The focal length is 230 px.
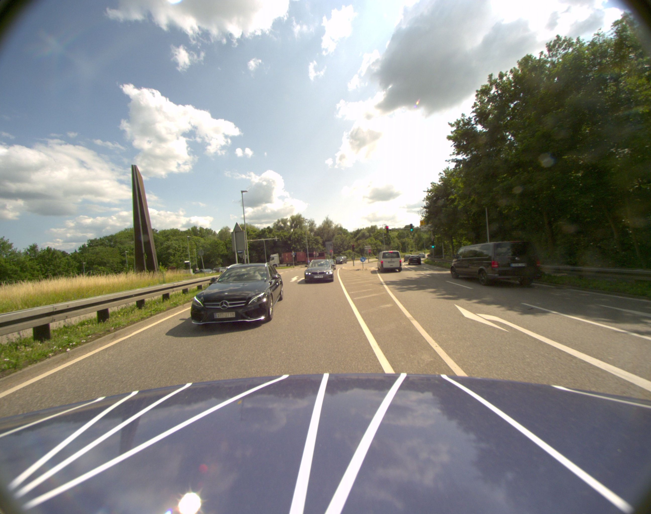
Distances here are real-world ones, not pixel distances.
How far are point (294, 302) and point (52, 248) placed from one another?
297 feet

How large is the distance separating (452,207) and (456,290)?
16984mm

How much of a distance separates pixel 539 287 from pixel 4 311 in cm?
2114

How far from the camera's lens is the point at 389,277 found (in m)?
17.0

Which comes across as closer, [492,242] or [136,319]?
[136,319]

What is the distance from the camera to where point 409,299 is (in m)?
8.52

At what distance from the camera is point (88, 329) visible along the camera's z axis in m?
5.18

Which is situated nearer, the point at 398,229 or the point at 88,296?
the point at 88,296

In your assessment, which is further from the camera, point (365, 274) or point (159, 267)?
point (159, 267)

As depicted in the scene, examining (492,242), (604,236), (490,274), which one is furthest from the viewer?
(492,242)

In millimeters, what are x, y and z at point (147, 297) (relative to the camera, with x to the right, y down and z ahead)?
(-5368, 1138, 6832)

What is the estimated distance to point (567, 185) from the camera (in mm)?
10230

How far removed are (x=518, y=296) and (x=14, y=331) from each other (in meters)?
12.7

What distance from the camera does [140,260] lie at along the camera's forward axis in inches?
929

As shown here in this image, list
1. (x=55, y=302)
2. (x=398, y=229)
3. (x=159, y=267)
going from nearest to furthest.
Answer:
(x=55, y=302)
(x=159, y=267)
(x=398, y=229)

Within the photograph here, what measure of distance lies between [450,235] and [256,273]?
35.5 meters

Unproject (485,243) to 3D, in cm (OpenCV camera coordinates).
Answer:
(1638, -170, 2357)

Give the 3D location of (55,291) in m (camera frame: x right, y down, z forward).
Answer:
(-13.00, 1.52, 10.97)

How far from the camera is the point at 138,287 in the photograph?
15631 mm

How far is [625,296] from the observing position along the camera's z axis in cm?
715

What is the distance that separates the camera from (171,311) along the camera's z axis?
738 centimetres

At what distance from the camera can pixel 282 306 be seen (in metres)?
8.11

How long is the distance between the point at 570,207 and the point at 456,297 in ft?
30.1
